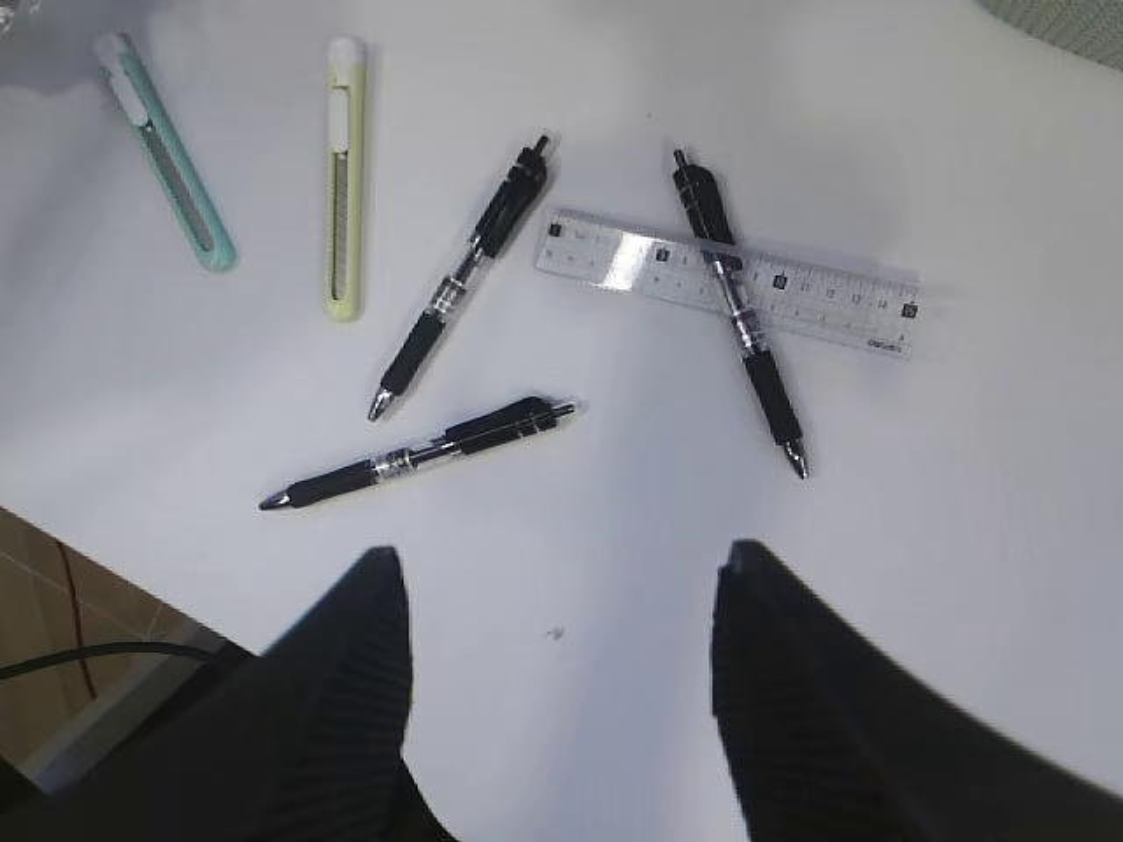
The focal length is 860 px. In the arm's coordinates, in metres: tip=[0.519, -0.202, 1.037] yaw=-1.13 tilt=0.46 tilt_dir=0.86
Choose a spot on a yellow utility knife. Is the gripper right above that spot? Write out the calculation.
Yellow utility knife: pixel (344, 53)
Going straight down, the gripper lands at: (658, 439)
Error right in the picture ≈ -0.143 m
Error up in the picture ≈ 0.173 m
Picture right, in the arm's axes = (cos(yaw), sin(yaw)) = (cos(-1.13), sin(-1.13)) = (0.427, -0.904)
Picture up, in the arm's axes = (-sin(yaw), cos(yaw)) = (0.904, 0.427)
Move = error right · picture right + error up · picture up = -0.143 · (0.427, -0.904) + 0.173 · (0.904, 0.427) = (0.095, 0.203) m
Goal = tip + move = (0.519, -0.202) + (0.095, 0.203) = (0.614, 0.001) m
Distance to move = √(0.095² + 0.203²) = 0.224 m
Lined up (within 0.02 m)? 0.224 ≥ 0.02, so no
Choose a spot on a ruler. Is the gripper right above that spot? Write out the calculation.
Ruler: pixel (851, 306)
Going straight down, the gripper lands at: (658, 439)
Error right in the picture ≈ 0.079 m
Error up in the picture ≈ 0.055 m
Picture right, in the arm's axes = (cos(yaw), sin(yaw)) = (cos(-1.13), sin(-1.13)) = (0.427, -0.904)
Picture up, in the arm's axes = (-sin(yaw), cos(yaw)) = (0.904, 0.427)
Move = error right · picture right + error up · picture up = 0.079 · (0.427, -0.904) + 0.055 · (0.904, 0.427) = (0.083, -0.048) m
Goal = tip + move = (0.519, -0.202) + (0.083, -0.048) = (0.602, -0.250) m
Distance to move = √(0.083² + (-0.048)²) = 0.096 m
Lined up (within 0.02 m)? 0.096 ≥ 0.02, so no
